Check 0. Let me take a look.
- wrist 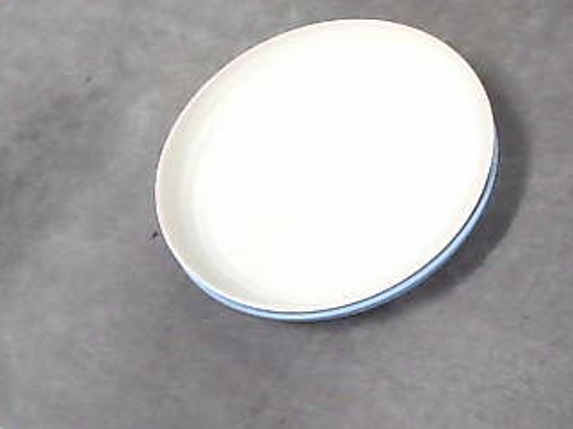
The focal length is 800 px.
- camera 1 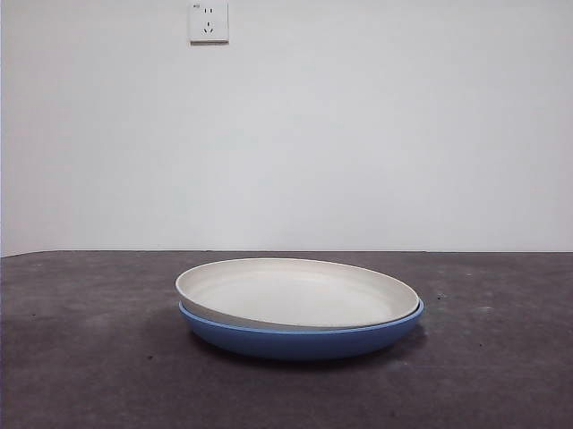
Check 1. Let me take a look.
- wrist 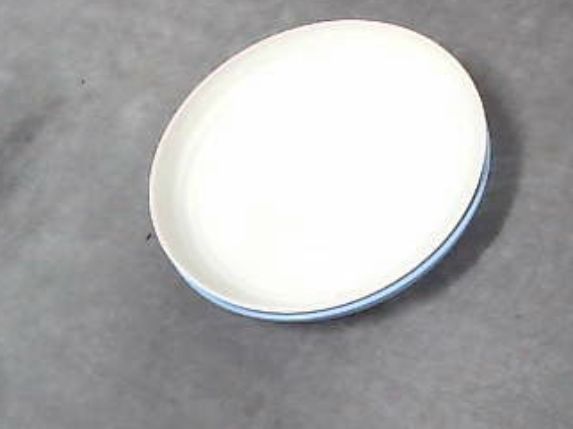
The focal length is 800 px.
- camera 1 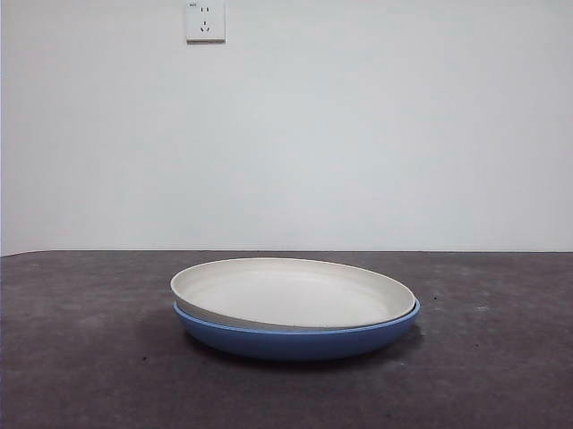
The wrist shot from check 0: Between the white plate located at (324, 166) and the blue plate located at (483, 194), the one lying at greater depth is the white plate.
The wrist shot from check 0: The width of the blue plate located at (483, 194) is 19.9 cm.
